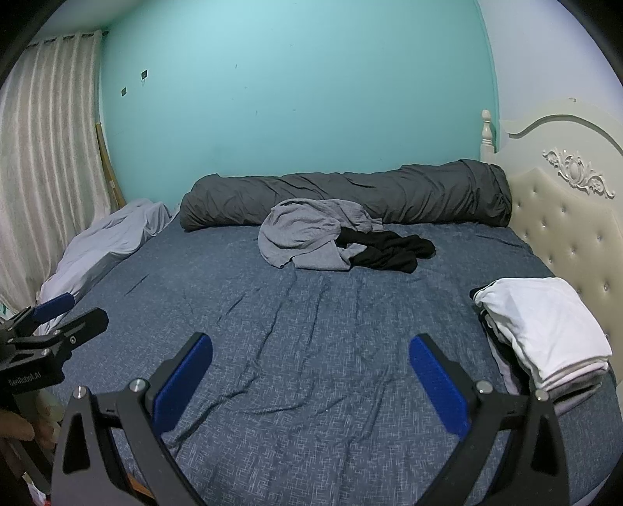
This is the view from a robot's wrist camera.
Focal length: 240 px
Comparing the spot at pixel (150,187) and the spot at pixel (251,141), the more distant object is the spot at pixel (150,187).
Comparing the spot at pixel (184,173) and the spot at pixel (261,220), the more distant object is the spot at pixel (184,173).
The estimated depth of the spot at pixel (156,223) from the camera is 4 ft.
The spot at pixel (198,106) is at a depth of 4 ft.
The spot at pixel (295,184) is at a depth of 4 ft.
